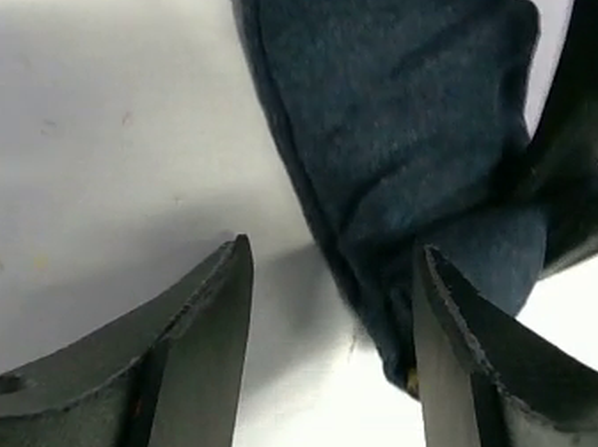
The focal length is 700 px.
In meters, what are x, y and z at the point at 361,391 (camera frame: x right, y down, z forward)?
(0.017, 0.045, 0.191)

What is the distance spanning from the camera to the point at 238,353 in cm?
13.9

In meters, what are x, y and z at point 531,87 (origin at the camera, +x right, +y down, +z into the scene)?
(0.074, -0.043, 0.212)

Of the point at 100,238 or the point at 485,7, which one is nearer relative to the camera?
the point at 100,238

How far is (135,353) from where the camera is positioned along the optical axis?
89 millimetres

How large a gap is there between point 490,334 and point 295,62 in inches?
3.14

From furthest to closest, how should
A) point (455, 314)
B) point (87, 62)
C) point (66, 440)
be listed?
point (87, 62)
point (455, 314)
point (66, 440)

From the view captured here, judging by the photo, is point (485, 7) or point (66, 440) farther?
point (485, 7)

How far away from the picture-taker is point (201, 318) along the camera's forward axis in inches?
4.22

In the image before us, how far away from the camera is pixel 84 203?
0.437 ft

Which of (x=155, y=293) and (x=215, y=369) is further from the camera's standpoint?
(x=155, y=293)

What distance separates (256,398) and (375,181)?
59 mm

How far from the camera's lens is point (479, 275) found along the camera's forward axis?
16.7 centimetres

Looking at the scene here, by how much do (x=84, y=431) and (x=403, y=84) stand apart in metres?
0.12

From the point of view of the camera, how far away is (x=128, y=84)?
0.438 feet

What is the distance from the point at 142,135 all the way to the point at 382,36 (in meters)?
0.06

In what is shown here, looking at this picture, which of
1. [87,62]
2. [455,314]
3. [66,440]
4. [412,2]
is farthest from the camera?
[412,2]

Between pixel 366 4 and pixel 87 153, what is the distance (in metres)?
0.07

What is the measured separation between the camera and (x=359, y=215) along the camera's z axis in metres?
0.17

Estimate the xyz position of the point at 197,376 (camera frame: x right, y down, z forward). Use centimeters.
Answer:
(-1.5, 2.3, 10.6)

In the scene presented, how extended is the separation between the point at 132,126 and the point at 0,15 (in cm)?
3.0

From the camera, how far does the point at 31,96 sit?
0.404 ft

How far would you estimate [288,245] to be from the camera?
0.543 ft
